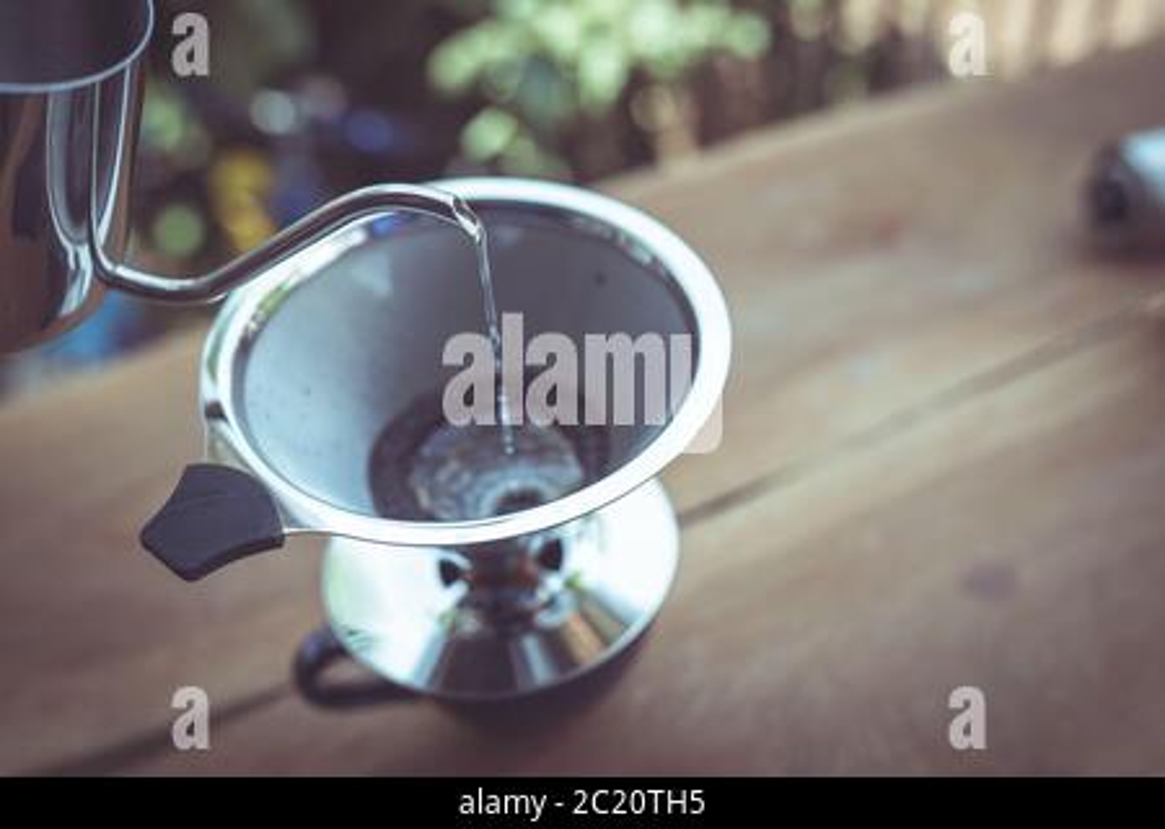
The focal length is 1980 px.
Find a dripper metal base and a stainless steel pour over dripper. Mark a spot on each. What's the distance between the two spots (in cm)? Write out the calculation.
Dripper metal base: pixel (508, 610), depth: about 50.4 cm
Stainless steel pour over dripper: pixel (387, 361), depth: about 50.6 cm
Difference in the image plane: about 7.0 cm
Depth difference = 50.6 - 50.4 = 0.2 cm
Straight-line distance = sqrt(difference in the image plane^2 + depth difference^2) = sqrt(7.0^2 + 0.2^2) = 7.0 cm
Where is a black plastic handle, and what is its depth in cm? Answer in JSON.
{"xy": [213, 522], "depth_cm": 42.7}
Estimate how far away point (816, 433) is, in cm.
59.5
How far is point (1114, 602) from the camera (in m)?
0.548
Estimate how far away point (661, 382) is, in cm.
47.0
